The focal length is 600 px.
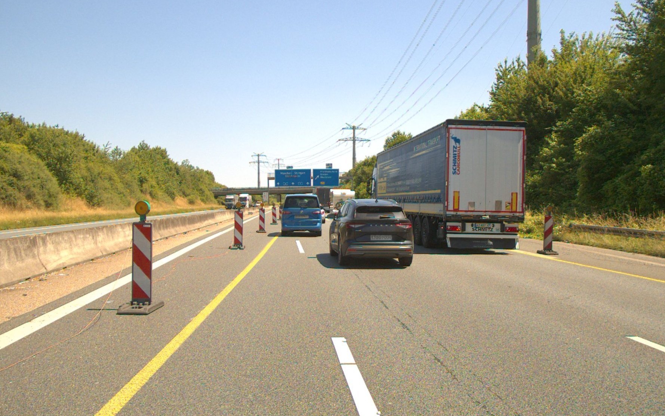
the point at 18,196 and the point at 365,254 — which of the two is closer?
the point at 365,254

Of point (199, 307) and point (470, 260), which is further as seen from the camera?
point (470, 260)

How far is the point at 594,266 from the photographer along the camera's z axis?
15.0 metres

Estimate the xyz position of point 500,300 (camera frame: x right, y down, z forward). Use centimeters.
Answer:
(266, 140, 956)

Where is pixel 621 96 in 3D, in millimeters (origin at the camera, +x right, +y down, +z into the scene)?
(14233, -5229, 29589)

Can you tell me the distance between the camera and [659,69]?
29310mm

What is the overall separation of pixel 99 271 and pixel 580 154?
80.2 ft

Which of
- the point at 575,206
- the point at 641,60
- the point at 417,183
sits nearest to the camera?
the point at 417,183

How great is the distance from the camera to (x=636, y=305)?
9.34m

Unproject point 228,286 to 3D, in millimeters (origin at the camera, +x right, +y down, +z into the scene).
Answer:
(-1890, 1348, 10986)

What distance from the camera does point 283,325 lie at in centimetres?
751

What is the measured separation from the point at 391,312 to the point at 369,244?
17.7 feet

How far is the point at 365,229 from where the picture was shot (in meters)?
13.9

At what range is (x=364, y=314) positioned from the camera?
8.35m

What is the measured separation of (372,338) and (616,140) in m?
27.2

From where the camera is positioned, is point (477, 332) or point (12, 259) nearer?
point (477, 332)

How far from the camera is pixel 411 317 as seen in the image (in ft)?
26.5

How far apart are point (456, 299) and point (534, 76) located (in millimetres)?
41068

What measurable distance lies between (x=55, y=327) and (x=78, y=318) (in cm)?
53

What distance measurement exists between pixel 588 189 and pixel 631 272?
1792 centimetres

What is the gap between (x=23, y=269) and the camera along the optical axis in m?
11.7

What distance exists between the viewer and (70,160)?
259 feet

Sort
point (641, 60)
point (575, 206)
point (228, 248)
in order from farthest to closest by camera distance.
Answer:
point (641, 60) → point (575, 206) → point (228, 248)
